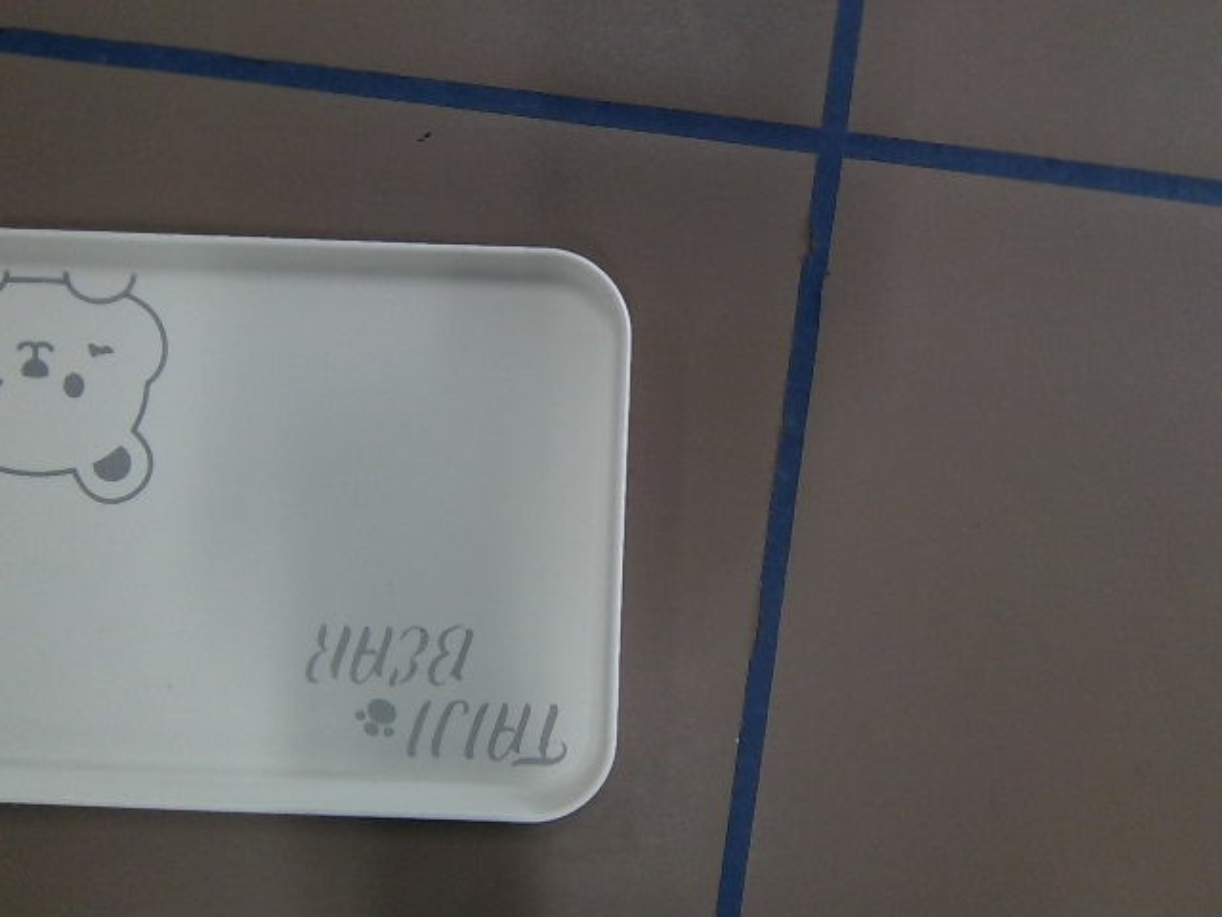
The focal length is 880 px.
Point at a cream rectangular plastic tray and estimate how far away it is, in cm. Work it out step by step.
Location: (312, 476)
Endpoints: (296, 810), (317, 241)
Size in pixels = √((317 - 296)² + (810 - 241)²) = 569 px
Real size ≈ 22.6 cm
Distance from the camera = focal length · real size / size in pixels = 880 · 22.6 / 569 = 35.0 cm
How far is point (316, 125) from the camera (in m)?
0.348
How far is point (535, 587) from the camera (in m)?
0.355
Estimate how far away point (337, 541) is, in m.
0.353
